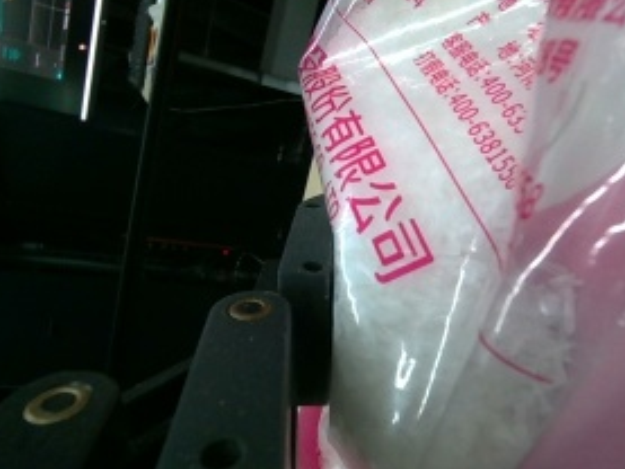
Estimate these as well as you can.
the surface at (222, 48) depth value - 1.85 m
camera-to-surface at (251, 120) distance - 1.83 m
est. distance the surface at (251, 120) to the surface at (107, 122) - 0.47 m
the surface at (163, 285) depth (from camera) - 1.62 m
